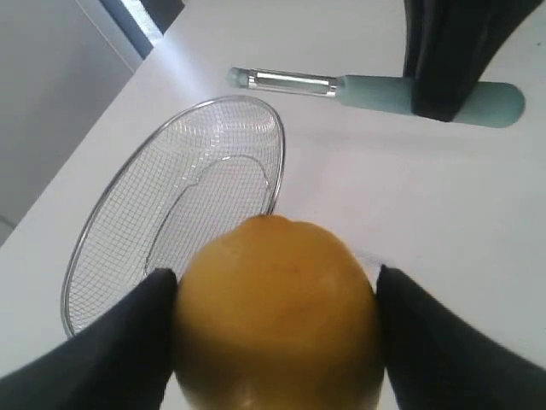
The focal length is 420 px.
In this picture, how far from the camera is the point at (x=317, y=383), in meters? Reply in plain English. It's about 0.089 metres away.
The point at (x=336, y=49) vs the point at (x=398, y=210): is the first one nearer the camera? no
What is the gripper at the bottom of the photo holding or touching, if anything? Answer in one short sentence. It is holding a round orange object that looks like a fruit.
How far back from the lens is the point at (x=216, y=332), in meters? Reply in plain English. Roughly 0.094 metres.
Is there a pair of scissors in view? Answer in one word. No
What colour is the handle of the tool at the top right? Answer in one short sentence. The handle is a muted grey-green.
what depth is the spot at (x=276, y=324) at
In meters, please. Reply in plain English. 0.092 metres, roughly.
